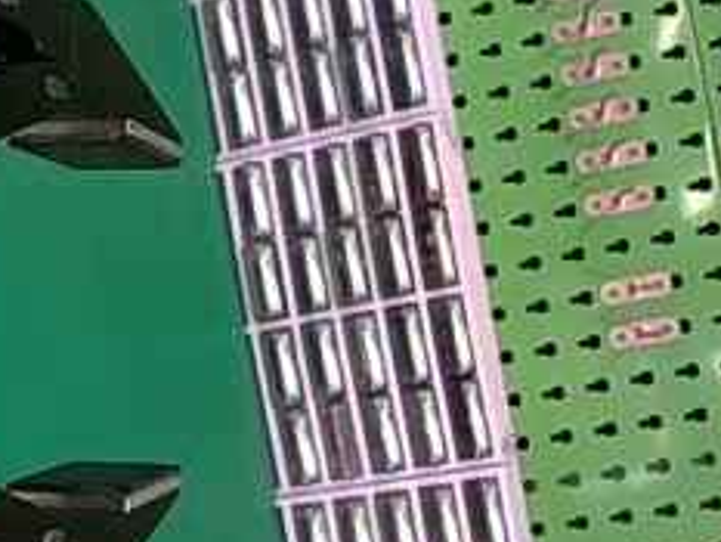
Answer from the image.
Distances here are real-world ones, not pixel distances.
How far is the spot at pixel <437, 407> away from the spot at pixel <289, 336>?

Roughly 15.8 centimetres in a straight line.

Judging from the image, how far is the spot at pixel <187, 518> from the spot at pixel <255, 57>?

Roughly 42.5 centimetres.

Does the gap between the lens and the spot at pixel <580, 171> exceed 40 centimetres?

Yes.

